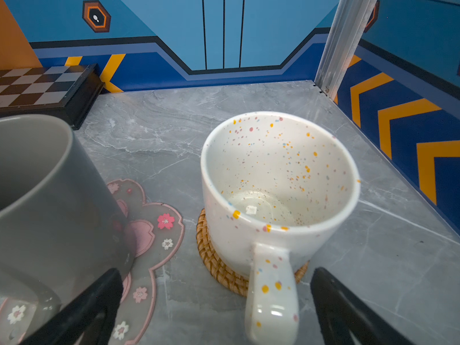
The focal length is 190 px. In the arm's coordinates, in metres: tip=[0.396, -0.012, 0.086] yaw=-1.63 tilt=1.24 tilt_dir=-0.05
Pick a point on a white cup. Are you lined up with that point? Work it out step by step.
White cup: at (275, 185)
Where the gripper would land if lowered vertically: (216, 311)
Offset right in the image ≈ 0.056 m
Offset up in the image ≈ 0.085 m
Image right, in the arm's axes = (cos(yaw), sin(yaw)) = (cos(-1.63), sin(-1.63)) = (-0.059, -0.998)
Image up, in the arm's axes = (-sin(yaw), cos(yaw)) = (0.998, -0.059)
Move = offset right × image right + offset up × image up = 0.056 × (-0.059, -0.998) + 0.085 × (0.998, -0.059) = (0.082, -0.061) m
Goal = tip + move = (0.396, -0.012) + (0.082, -0.061) = (0.478, -0.073) m
Length of the move = √(0.082² + (-0.061)²) = 0.102 m
Lined up (within 0.02 m)? 0.102 ≥ 0.02, so no
